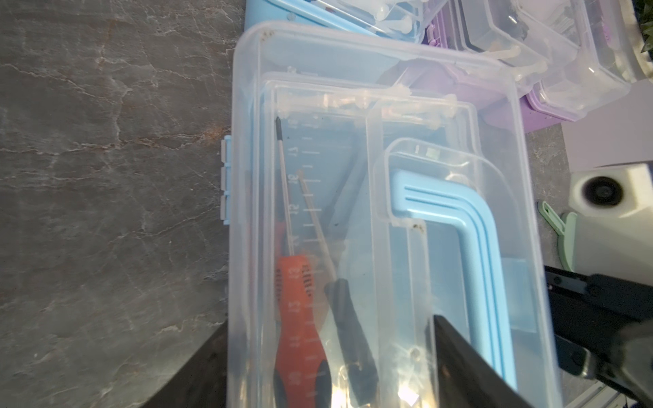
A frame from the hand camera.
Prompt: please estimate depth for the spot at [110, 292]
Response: Maybe 0.150 meters.

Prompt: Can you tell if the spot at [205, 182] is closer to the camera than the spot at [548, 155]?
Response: yes

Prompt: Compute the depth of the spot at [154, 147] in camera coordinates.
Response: Roughly 0.171 meters from the viewpoint.

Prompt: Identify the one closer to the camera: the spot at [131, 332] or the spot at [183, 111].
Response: The spot at [131, 332] is nearer the lens.

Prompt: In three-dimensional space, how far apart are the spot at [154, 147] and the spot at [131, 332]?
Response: I get 0.121 meters.

